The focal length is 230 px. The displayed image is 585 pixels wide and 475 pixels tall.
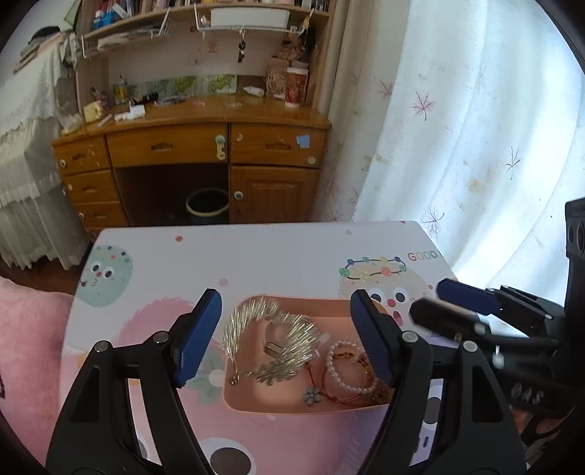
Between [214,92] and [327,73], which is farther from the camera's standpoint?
[214,92]

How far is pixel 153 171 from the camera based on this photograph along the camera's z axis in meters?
1.004

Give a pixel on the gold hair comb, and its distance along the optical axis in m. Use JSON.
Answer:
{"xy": [298, 343], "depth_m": 0.220}

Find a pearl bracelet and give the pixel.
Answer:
(347, 369)

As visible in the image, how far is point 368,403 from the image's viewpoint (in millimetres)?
184

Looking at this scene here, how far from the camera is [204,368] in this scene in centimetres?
20.3

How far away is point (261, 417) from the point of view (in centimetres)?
17.1

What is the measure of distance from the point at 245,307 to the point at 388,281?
0.755 ft

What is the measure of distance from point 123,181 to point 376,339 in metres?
1.036

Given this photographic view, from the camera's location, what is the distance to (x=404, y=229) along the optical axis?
436 mm

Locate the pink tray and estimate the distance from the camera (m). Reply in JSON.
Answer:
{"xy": [293, 407], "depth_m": 0.182}

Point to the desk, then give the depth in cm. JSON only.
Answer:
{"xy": [278, 263], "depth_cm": 33.1}

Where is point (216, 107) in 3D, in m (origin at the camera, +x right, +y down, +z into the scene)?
(-0.265, -0.459, 0.731)

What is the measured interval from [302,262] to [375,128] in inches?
14.59

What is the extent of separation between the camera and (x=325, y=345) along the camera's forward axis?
24.2cm

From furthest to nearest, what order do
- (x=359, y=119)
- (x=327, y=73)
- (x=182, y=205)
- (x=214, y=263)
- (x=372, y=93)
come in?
(x=182, y=205), (x=327, y=73), (x=359, y=119), (x=372, y=93), (x=214, y=263)

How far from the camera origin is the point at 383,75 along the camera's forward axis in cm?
40.4

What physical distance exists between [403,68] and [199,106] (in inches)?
28.51

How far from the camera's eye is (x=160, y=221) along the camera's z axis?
1172 millimetres

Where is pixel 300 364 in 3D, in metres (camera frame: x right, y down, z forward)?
(0.015, 0.141, 0.205)

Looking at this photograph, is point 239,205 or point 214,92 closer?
point 239,205

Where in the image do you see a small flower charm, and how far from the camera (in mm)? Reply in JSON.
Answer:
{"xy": [312, 395], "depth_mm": 188}
